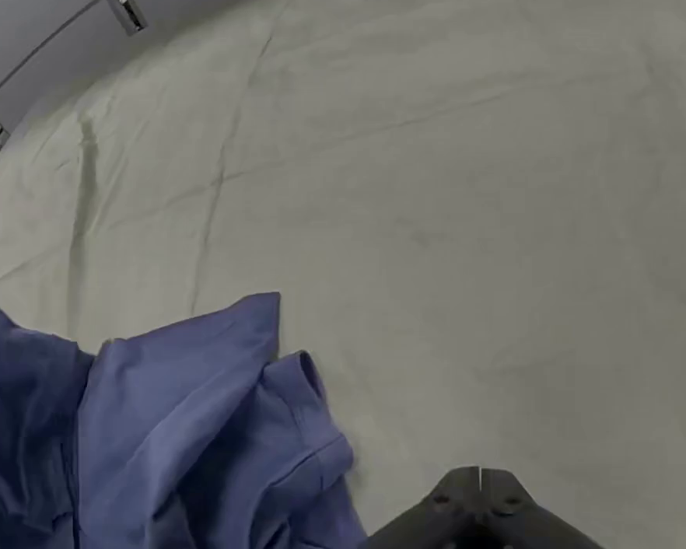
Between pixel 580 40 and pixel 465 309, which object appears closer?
pixel 465 309

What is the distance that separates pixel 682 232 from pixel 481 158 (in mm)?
137

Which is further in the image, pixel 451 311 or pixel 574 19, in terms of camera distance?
pixel 574 19

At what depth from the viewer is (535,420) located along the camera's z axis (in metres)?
0.180

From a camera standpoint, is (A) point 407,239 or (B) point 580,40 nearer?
(A) point 407,239

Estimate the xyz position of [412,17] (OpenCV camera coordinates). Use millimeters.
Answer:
(58, -274, 420)

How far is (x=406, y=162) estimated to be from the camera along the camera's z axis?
0.299 meters

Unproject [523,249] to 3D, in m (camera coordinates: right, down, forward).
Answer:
(0.098, -0.014, 0.227)

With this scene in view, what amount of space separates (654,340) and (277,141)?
1.070 feet

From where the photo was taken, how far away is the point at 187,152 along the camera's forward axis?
43.7cm

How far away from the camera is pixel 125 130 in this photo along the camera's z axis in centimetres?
56.4

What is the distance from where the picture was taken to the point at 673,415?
0.492ft

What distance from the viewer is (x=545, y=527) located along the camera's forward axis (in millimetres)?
69

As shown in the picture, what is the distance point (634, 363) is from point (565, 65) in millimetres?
247

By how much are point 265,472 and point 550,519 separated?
172 mm

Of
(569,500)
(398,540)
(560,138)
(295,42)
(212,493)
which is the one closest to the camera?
(398,540)

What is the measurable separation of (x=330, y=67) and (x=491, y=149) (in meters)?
0.220

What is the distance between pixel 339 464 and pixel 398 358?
0.063m

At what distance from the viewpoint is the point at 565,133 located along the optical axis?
25.7 cm

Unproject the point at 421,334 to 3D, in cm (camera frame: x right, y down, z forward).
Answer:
(4.1, 3.2, 22.8)

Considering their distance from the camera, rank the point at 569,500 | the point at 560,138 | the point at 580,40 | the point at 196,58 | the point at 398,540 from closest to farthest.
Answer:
the point at 398,540 < the point at 569,500 < the point at 560,138 < the point at 580,40 < the point at 196,58

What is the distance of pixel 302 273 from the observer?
0.936ft

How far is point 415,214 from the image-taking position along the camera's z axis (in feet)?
0.891
